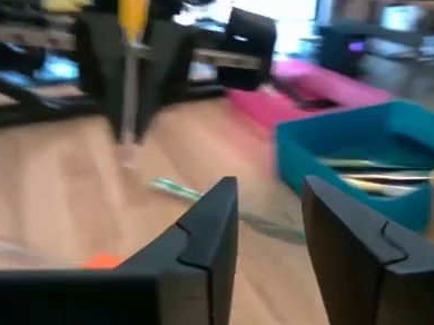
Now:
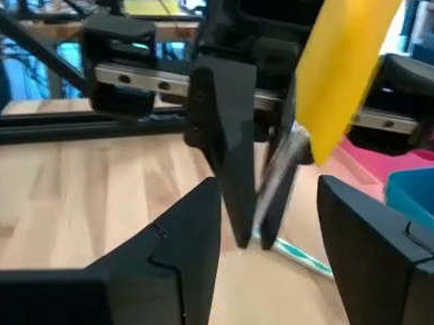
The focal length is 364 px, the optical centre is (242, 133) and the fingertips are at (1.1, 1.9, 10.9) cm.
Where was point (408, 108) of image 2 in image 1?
[251, 49]
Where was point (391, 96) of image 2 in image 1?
[242, 43]
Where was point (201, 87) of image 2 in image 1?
[81, 36]
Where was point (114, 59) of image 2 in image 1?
[6, 22]
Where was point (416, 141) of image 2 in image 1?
[264, 77]
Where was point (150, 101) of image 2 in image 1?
[42, 57]
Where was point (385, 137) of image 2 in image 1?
[244, 77]
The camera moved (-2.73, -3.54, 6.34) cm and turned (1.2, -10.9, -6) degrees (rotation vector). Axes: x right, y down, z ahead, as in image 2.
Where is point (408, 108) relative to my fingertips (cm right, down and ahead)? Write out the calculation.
In image 1: (251, 49)
Lens distortion: small
With the camera's turn undone = (251, 49) rotated by (-1.2, 10.9, 6) degrees = (330, 60)
Disparity in x = 330 - 408 = -78 px
Pixels from centre = 330 - 242 = 88 px
Depth = (focal length × move right - pixels from centre × move ahead) / disparity = (364 × (-2.73) - 88 × 6.34) / (-78) = (-993.72 - 557.92) / (-78) = -1551.64 / (-78) = 19.9 cm
Right of the camera = (x - centre x) × depth / focal length = (408 - 242) × 19.9 / 364 = 9.1 cm
Down from the camera = (y - centre y) × depth / focal length = (108 - 133) × 19.9 / 364 = -1.4 cm
From the fingertips = (right, down, depth) - fingertips = (9.1, -1.4, 19.9) - (1.1, 1.9, 10.9) = (8.0, -3.3, 9.0) cm
Would the fingertips close on that exact spot? no
